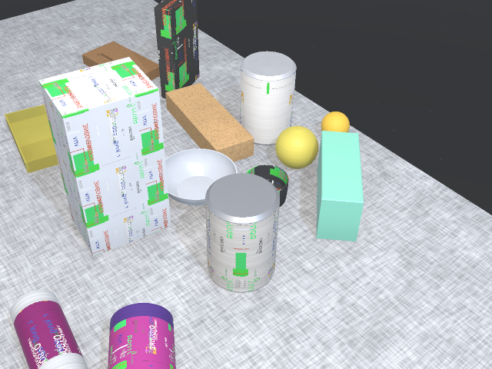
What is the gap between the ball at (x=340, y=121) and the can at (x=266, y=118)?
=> 1.6 inches
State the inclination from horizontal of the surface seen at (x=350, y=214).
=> 90 deg
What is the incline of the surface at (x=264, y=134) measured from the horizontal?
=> 90 deg
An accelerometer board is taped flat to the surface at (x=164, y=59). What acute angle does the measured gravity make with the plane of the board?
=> 0 deg
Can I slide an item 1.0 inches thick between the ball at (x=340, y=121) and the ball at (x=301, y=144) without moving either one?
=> Yep
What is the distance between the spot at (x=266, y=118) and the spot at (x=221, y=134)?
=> 2.5 inches
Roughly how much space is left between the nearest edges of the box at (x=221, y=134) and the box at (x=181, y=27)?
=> 0.5 inches
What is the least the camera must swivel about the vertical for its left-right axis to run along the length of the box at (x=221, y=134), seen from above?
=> 60 deg
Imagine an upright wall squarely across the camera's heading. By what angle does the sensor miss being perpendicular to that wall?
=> 49 deg
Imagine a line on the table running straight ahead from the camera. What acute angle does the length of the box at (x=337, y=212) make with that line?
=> 5 deg
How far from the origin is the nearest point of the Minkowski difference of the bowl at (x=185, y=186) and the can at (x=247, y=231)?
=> 2.0 inches
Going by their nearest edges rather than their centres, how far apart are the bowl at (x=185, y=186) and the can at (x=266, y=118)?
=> 3.0 inches
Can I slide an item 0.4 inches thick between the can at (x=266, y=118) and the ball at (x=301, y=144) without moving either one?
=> Yep
